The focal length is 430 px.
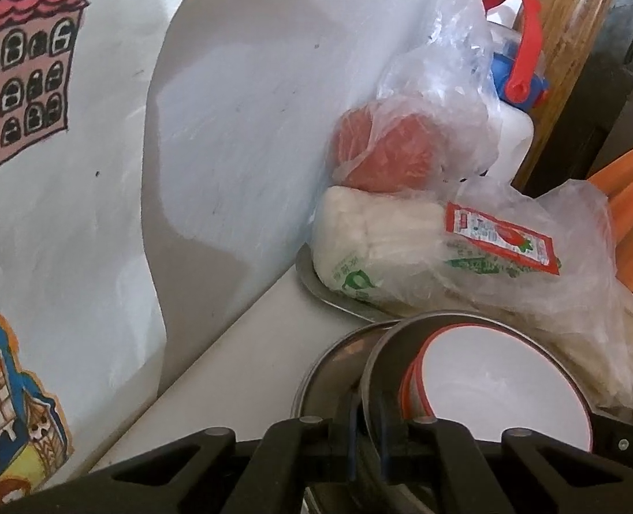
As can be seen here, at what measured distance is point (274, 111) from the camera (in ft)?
0.68

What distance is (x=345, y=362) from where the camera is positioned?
0.21 meters

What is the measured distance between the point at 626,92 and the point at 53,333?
0.68 metres

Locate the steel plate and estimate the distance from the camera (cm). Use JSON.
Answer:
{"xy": [330, 369], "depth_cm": 20.8}

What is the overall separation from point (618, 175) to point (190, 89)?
636 mm

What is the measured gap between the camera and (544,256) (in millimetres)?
263

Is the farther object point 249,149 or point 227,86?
point 249,149

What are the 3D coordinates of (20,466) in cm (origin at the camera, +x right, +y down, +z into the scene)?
(-11.0, 7.0, 11.5)

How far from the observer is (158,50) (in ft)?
0.39

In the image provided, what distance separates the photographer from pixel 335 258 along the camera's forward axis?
0.853 ft

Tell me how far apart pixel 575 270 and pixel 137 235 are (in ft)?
0.87

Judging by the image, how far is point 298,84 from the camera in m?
0.21

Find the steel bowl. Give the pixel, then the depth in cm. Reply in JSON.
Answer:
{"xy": [394, 357], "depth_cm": 17.0}

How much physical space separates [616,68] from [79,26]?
0.64 m

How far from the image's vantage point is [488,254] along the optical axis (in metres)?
0.25

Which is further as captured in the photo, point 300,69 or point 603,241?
point 603,241

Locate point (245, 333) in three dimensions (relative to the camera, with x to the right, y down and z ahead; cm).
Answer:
(-4.3, 4.5, 25.1)

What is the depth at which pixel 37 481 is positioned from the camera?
0.12 metres

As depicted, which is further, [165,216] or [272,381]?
[272,381]
